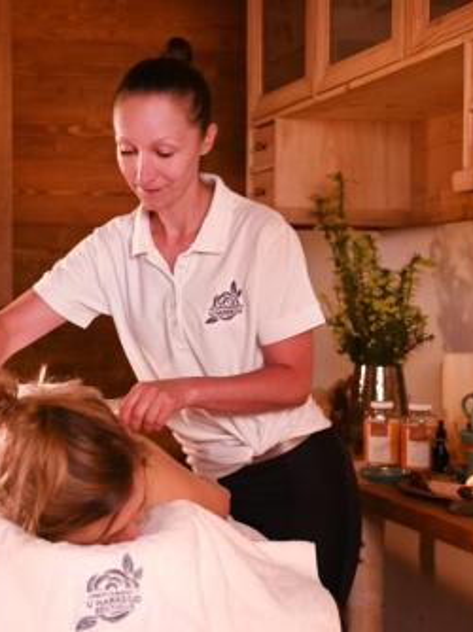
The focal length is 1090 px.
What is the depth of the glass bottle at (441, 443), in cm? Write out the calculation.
Opposite edges: (441, 419), (440, 473)
Real span ≈ 12.2 cm
Apparent span = √((441 - 440)² + (473 - 419)²) = 54 px
Depth = focal length × real span / apparent span = 1090 × 12.2 / 54 = 246.3 cm
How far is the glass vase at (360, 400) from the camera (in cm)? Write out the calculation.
Opposite edges: (364, 364), (364, 458)
Real span ≈ 22.9 cm
Apparent span = 458 - 364 = 94 px
Depth = focal length × real span / apparent span = 1090 × 22.9 / 94 = 265.5 cm
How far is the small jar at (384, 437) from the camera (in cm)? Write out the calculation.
Opposite edges: (382, 401), (384, 466)
Real span ≈ 15.3 cm
Apparent span = √((384 - 382)² + (466 - 401)²) = 65 px
Depth = focal length × real span / apparent span = 1090 × 15.3 / 65 = 256.6 cm
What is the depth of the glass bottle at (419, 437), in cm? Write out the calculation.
Opposite edges: (421, 404), (416, 471)
Real span ≈ 15.2 cm
Apparent span = √((421 - 416)² + (471 - 404)²) = 67 px
Depth = focal length × real span / apparent span = 1090 × 15.2 / 67 = 247.3 cm
